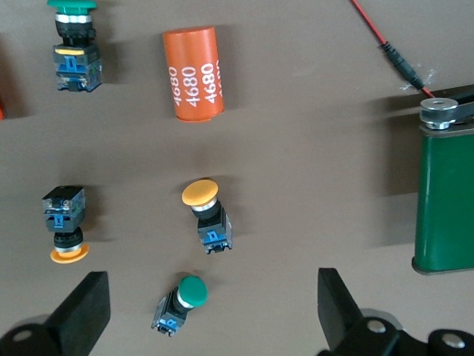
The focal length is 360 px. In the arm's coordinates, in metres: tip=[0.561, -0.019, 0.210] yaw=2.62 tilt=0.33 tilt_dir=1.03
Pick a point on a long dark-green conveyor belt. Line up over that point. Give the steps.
Long dark-green conveyor belt: pixel (473, 205)
Spot straight below the gripper: (228, 118)
Gap right in the image ≈ 0.226 m
Gap up in the image ≈ -0.065 m
Image right, in the arm's axes = (cos(yaw), sin(yaw)) = (cos(2.62), sin(2.62)) = (-0.867, 0.498)
Image up, in the arm's axes = (-sin(yaw), cos(yaw)) = (-0.498, -0.867)
Move = gap right * image right + gap up * image up = 0.226 * (-0.867, 0.498) + (-0.065) * (-0.498, -0.867) = (-0.164, 0.169) m
New position = tip + move = (0.561, -0.019) + (-0.164, 0.169) = (0.397, 0.150) m
Length of the move = sqrt((-0.164)^2 + 0.169^2) = 0.235 m
Lined up to begin with (within 0.02 m)? 0.235 >= 0.02, so no
